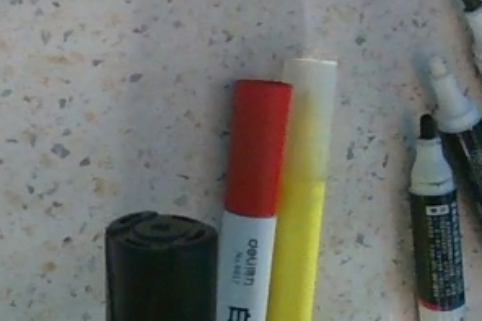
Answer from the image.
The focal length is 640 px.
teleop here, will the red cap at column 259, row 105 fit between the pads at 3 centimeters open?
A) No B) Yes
B)
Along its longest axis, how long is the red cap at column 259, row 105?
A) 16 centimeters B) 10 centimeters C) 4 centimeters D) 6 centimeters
C)
